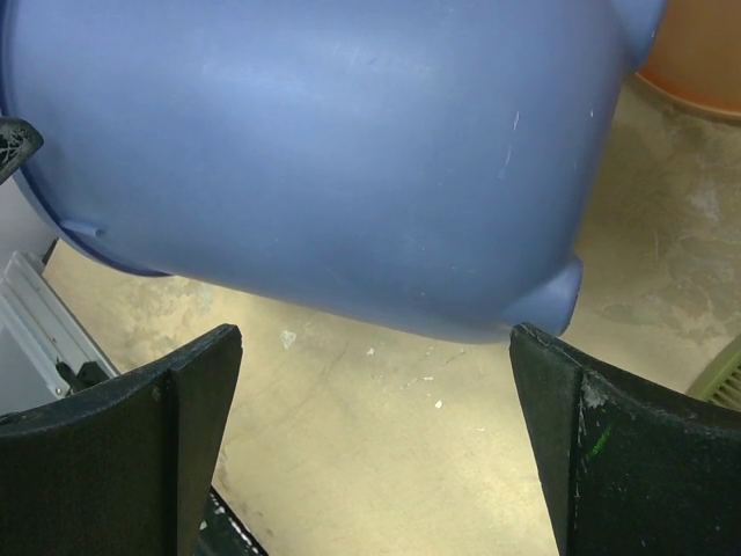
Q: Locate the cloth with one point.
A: not found
